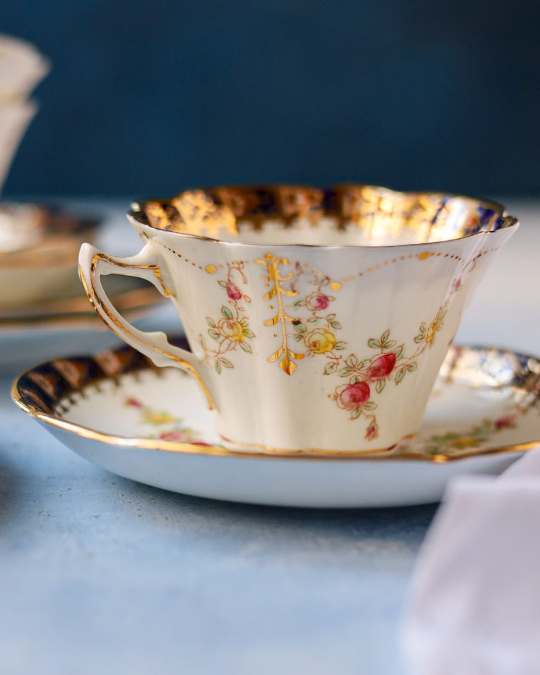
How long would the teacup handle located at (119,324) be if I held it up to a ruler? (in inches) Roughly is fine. approx. 2 in
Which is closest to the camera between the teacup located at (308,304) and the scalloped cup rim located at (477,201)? the teacup
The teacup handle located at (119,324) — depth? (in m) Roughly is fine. approx. 0.29 m
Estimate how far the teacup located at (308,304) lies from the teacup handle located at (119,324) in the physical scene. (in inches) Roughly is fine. approx. 2 in
